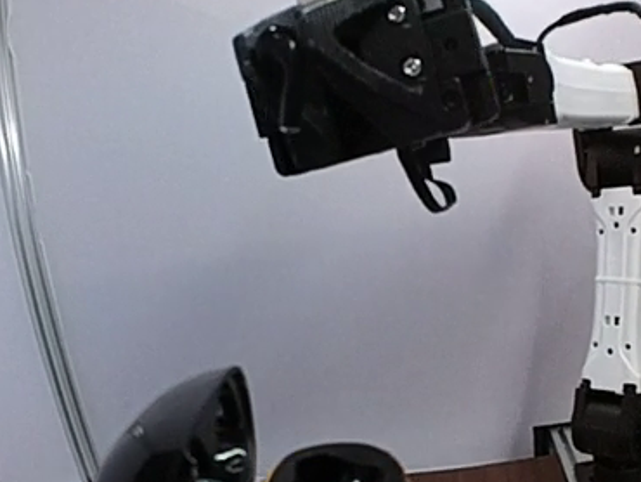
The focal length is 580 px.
Operator: Check the photo: how much farther is the spot at pixel column 6, row 163 than the spot at pixel column 456, row 143? Answer in a sentence.
Robot: The difference in camera distance, the spot at pixel column 6, row 163 minus the spot at pixel column 456, row 143, is 0.123m.
Operator: What is the depth value of the spot at pixel column 524, row 326? Answer in a sentence.
Robot: The spot at pixel column 524, row 326 appears at a camera distance of 0.724m.
Operator: does the spot at pixel column 184, row 210 sit further than 2m away from the lens
Return a boolean.
Robot: False
Operator: How far does the spot at pixel column 442, row 273 lie from the point of view of this shot? Answer in a sentence.
Robot: The depth of the spot at pixel column 442, row 273 is 0.738m.
Operator: The spot at pixel column 530, row 429 is how far from the camera? Answer in a sentence.
Robot: The spot at pixel column 530, row 429 appears at a camera distance of 0.736m.
Operator: Camera-to-spot at pixel column 153, row 210 range? Answer in a sentence.
Robot: From the viewpoint of this photo, the spot at pixel column 153, row 210 is 0.816m away.
